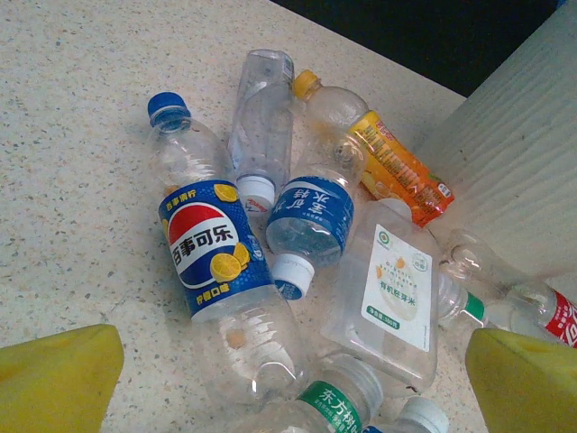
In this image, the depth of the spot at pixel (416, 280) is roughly 28.0 centimeters.
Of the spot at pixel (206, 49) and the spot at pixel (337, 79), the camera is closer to the spot at pixel (206, 49).
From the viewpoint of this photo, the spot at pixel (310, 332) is 27.3 centimeters away.
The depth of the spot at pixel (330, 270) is 31.4 centimeters.
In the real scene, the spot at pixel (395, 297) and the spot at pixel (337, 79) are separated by 33.3 centimeters, point to point.
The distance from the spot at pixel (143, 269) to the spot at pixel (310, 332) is 13.3 centimeters.
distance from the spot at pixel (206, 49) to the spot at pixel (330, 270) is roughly 27.7 centimeters
